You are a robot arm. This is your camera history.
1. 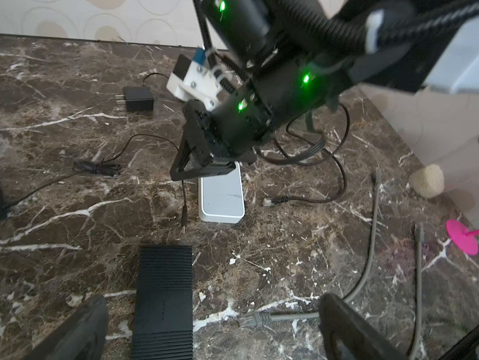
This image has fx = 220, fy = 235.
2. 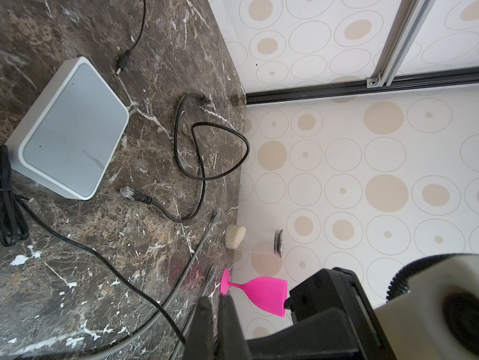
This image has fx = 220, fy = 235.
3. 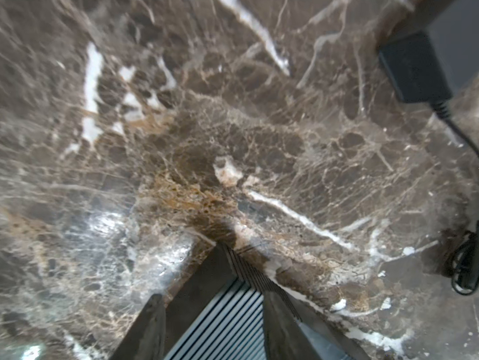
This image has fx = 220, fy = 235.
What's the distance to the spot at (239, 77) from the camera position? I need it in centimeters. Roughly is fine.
11 cm.

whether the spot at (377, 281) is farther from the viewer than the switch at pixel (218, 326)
Yes.

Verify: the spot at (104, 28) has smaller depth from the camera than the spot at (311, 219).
Yes.

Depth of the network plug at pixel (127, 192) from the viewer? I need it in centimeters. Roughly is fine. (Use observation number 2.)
25 cm.

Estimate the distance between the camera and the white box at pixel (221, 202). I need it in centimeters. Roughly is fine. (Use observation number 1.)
35 cm.

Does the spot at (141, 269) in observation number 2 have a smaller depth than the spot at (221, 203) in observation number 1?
Yes.

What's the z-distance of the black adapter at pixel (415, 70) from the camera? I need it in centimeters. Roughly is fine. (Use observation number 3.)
12 cm.

